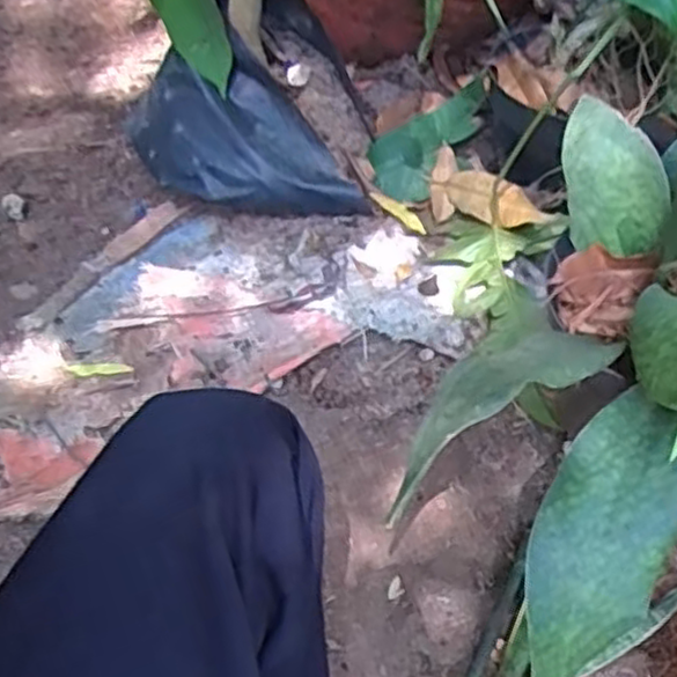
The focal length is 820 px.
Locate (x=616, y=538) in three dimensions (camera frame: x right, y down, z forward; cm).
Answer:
(20.3, 14.6, 56.7)

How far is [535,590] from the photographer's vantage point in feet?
1.84

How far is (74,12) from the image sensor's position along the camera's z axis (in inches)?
55.45

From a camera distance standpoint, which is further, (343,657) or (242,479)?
(343,657)

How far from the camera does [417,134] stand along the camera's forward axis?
3.595ft

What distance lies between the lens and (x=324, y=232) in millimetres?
1071

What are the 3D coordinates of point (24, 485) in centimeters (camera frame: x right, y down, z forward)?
(-31.0, 15.1, 86.7)

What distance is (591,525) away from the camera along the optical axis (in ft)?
1.88

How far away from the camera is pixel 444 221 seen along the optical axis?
105.5 centimetres

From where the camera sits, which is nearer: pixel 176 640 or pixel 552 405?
pixel 176 640

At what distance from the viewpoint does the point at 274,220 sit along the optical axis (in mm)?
1083

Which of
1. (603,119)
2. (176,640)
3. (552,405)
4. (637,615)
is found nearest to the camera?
(176,640)

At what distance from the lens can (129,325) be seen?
3.276 ft

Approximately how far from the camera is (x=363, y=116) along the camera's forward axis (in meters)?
1.14

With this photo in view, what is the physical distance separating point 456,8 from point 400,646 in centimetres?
88.7

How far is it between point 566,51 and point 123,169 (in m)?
0.60

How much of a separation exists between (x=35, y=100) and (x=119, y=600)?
1.04 m

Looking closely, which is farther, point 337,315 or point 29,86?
point 29,86

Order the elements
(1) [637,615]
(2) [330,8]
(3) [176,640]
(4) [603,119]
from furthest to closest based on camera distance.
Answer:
(2) [330,8]
(4) [603,119]
(1) [637,615]
(3) [176,640]

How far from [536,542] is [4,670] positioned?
34.5 cm

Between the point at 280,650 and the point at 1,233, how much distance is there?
830 mm

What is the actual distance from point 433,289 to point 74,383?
16.52 inches

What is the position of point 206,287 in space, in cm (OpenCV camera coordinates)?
(-15.1, -5.8, 101.6)
